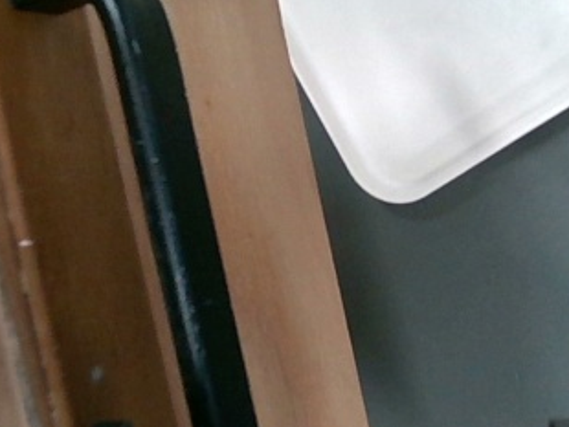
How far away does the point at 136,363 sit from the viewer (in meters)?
0.165

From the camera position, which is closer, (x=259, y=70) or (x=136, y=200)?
(x=136, y=200)

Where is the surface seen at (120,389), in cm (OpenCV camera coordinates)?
(-3.5, 3.8, 16.0)

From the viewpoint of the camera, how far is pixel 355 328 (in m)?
0.439

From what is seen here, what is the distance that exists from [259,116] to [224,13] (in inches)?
1.31

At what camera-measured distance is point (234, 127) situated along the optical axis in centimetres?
21.5

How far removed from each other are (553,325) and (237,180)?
0.756 ft

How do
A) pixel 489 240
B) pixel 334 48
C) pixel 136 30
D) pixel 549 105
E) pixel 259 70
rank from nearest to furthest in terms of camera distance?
1. pixel 136 30
2. pixel 259 70
3. pixel 549 105
4. pixel 489 240
5. pixel 334 48

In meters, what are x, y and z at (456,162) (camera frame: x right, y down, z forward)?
(0.094, -0.028, 0.379)

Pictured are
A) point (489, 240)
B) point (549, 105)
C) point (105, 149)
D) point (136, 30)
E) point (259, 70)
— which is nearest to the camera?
point (136, 30)

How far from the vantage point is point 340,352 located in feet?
0.799

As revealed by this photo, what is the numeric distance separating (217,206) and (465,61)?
0.216 meters

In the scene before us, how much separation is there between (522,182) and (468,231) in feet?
0.137

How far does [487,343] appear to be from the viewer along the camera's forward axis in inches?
15.34

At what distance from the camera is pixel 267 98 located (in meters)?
0.232

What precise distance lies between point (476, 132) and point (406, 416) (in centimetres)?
18.0

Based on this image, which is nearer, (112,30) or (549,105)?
(112,30)

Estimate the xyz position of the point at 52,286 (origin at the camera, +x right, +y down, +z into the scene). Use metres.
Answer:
(-0.046, 0.015, 0.150)

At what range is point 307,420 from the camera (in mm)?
223

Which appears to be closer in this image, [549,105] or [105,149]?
[105,149]

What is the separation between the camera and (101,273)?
16.0 centimetres

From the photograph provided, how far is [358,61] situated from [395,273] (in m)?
0.126

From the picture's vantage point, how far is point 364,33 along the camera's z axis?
39.8 centimetres
